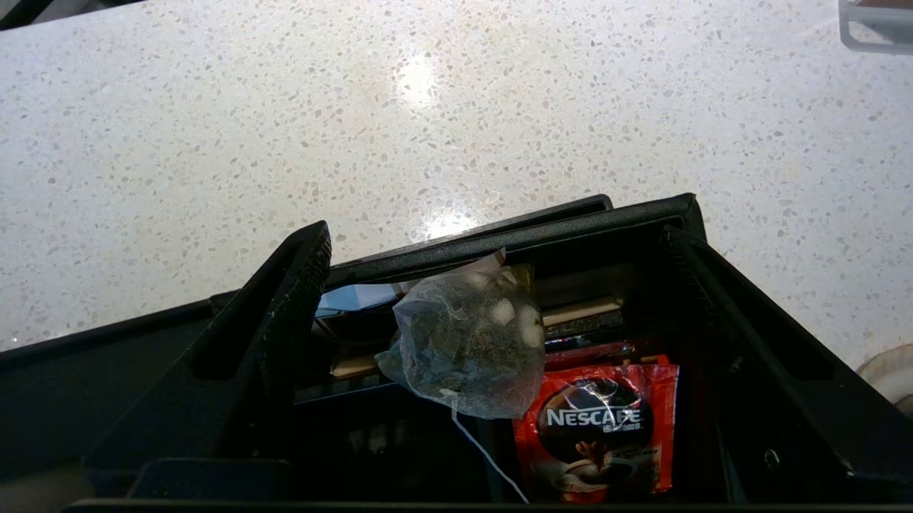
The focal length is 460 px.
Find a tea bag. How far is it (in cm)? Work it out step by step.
Position in the image: (466, 353)
Edge pixels: (436, 402), (515, 265)
Size in the image = sqrt((515 - 436)^2 + (402 - 265)^2) = 158 px
Actual size: about 4.9 cm
Distance = focal length * actual size / size in the image = 460 * 4.9 / 158 = 14.3 cm
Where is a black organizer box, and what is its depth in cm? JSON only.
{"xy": [643, 221], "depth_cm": 14.6}
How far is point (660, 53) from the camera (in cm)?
26.6
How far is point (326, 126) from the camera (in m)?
0.261
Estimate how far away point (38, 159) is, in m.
0.262
